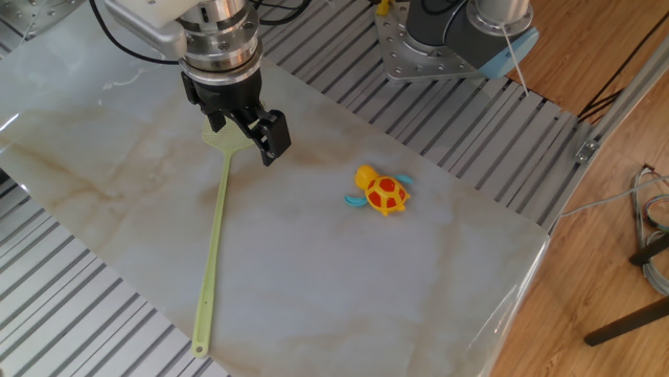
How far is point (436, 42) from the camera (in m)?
0.983
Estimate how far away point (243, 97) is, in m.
0.525
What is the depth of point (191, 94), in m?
0.609
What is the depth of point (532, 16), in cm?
83.3
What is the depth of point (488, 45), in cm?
85.6
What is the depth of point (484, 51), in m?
0.871
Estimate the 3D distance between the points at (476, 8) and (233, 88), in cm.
51.9
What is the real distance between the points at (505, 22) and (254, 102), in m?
0.497
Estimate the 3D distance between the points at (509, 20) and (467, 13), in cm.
8.1
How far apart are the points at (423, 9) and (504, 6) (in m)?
0.187
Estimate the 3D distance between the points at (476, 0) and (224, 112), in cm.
49.9
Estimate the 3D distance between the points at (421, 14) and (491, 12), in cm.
17.3
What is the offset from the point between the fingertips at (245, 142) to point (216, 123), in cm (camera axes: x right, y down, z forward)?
-3.8, -2.7, -0.1
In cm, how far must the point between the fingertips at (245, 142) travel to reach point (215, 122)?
4.7
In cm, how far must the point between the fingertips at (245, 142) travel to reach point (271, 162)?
5.6
